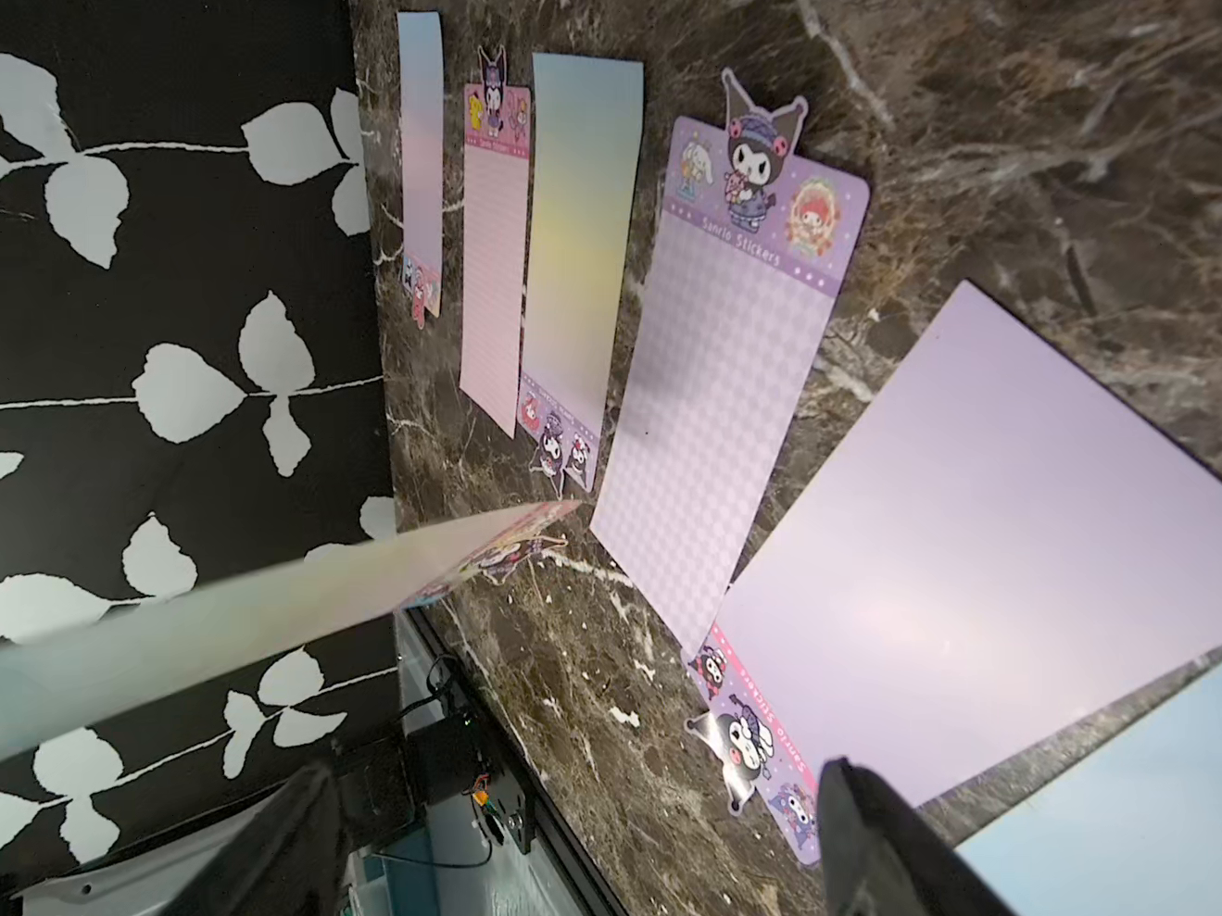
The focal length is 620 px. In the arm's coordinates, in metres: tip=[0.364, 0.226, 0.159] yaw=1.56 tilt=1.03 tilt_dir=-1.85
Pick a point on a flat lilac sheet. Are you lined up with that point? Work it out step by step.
Flat lilac sheet: pixel (948, 558)
Going straight down, the gripper lands at: (1034, 568)
Gap right in the image ≈ -0.023 m
Gap up in the image ≈ -0.005 m
Image right, in the arm's axes = (cos(yaw), sin(yaw)) = (cos(1.56), sin(1.56)) = (0.011, 1.000)
Image up, in the arm's axes = (-sin(yaw), cos(yaw)) = (-1.000, 0.011)
Move = gap right × image right + gap up × image up = -0.023 × (0.011, 1.000) + (-0.005) × (-1.000, 0.011) = (0.005, -0.023) m
Target = tip + move = (0.364, 0.226) + (0.005, -0.023) = (0.369, 0.203) m
Length of the move = √(0.005² + (-0.023)²) = 0.024 m
Lined up (within 0.02 m)? 0.024 ≥ 0.02, so no
